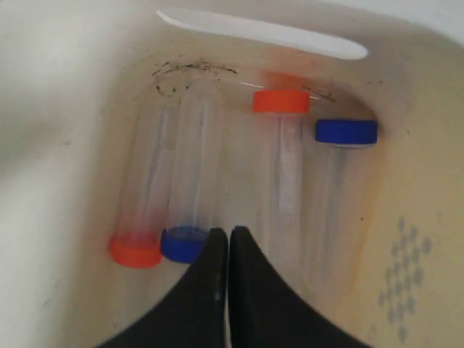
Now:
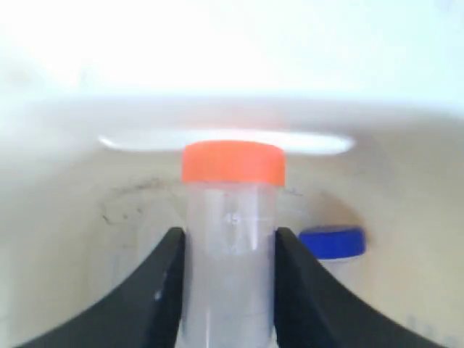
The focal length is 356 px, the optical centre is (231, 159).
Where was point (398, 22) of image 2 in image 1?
out of view
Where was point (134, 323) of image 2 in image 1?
on the gripper
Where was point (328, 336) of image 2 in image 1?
on the gripper
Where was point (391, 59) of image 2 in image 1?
out of view
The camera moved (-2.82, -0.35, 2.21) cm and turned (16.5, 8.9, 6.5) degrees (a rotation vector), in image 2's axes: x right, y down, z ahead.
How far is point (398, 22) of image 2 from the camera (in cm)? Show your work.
In image 1: out of view, so can't triangulate
Depth ~ 23.4 cm
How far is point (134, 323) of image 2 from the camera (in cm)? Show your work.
In image 1: it moves with the camera, so can't triangulate
Depth ~ 6.8 cm
